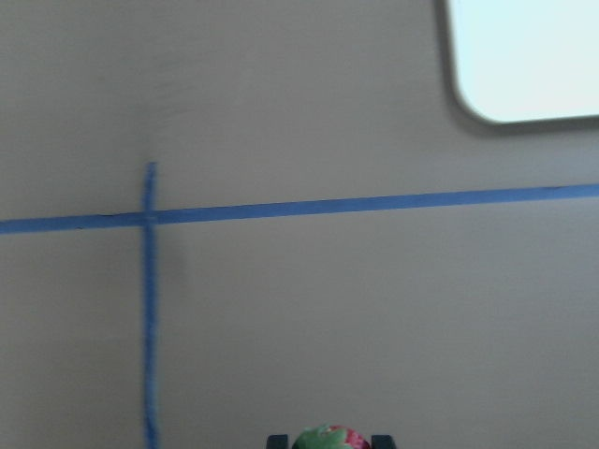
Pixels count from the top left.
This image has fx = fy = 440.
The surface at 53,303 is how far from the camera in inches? The camera is 11.1 in from the surface at 53,303.
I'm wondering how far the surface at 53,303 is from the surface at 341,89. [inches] It comes to 9.5 in.
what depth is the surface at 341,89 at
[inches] I'd estimate 12.2 in.
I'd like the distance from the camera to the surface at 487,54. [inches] 12.5 in, roughly.
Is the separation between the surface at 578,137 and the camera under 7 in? No.
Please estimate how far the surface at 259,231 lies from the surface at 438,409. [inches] I'd say 6.8 in.
